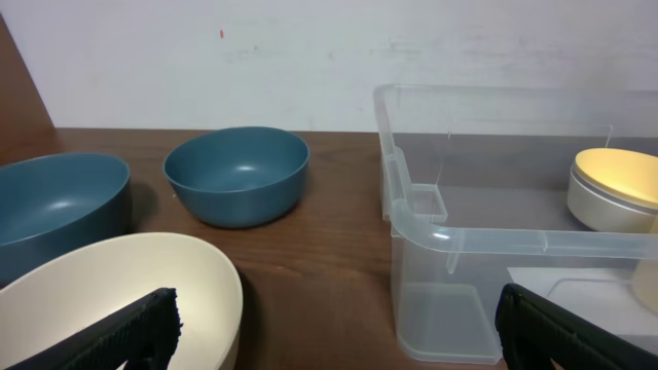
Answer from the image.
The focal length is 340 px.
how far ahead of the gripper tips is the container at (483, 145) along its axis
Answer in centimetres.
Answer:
31.7 cm
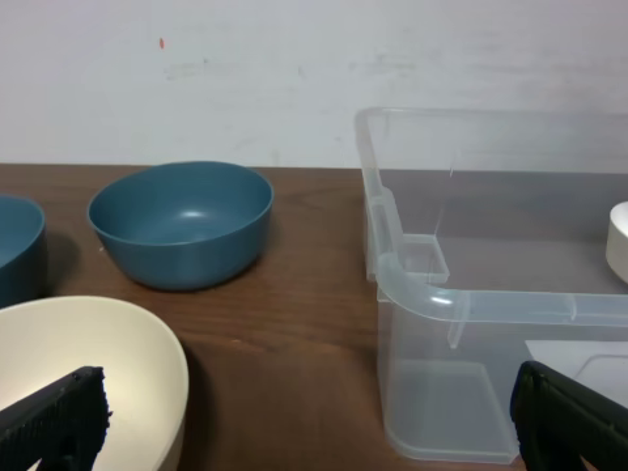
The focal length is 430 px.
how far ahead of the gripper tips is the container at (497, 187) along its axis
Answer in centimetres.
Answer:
31.8 cm
